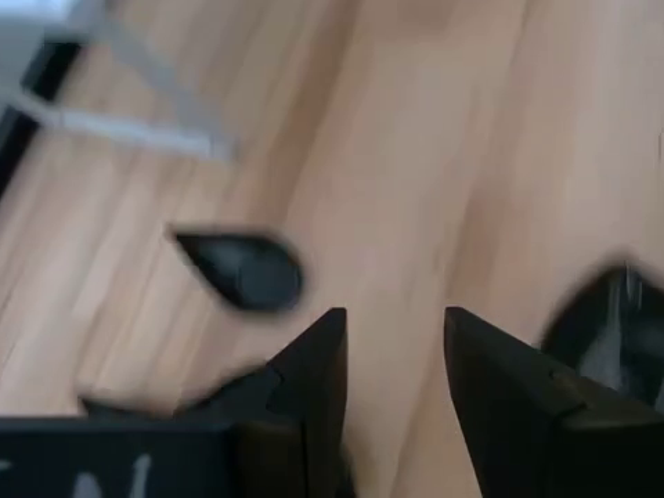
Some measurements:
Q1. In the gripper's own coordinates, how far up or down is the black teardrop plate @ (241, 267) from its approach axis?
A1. down 0.042 m

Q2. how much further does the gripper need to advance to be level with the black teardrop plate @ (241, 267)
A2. about 0.149 m

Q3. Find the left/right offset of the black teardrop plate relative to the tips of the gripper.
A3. left 0.079 m

